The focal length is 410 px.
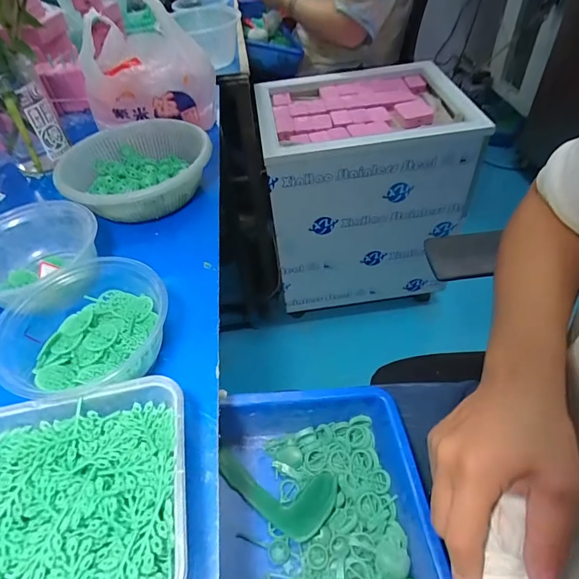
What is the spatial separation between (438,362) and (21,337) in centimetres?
53.7

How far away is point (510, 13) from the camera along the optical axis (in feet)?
5.516

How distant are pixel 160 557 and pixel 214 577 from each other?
49 millimetres

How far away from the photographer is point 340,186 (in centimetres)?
94.6

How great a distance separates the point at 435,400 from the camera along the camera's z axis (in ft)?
1.589

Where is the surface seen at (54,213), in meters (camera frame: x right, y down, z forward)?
(-0.260, -0.084, 0.447)

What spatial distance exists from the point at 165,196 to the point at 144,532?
0.346 meters

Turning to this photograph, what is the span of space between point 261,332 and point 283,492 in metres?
0.881

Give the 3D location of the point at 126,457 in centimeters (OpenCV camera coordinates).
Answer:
(-11.0, 11.3, 27.3)

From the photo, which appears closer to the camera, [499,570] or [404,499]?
[499,570]

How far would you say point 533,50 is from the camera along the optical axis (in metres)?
1.610

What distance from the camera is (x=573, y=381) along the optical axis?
26.9 centimetres

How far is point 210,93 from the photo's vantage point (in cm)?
63.7

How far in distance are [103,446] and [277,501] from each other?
206mm

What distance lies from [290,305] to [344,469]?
33.37 inches

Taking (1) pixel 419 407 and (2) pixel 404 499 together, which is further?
(1) pixel 419 407

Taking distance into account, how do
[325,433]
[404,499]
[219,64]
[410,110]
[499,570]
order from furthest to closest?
1. [410,110]
2. [219,64]
3. [325,433]
4. [404,499]
5. [499,570]

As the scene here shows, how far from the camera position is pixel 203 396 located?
0.340 m

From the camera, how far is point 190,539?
26.9cm

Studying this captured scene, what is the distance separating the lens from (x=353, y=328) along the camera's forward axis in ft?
4.340

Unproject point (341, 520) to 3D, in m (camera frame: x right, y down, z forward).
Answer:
(0.051, 0.227, 0.399)

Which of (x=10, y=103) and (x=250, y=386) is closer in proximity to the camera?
(x=10, y=103)

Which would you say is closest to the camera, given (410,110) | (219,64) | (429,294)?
(219,64)
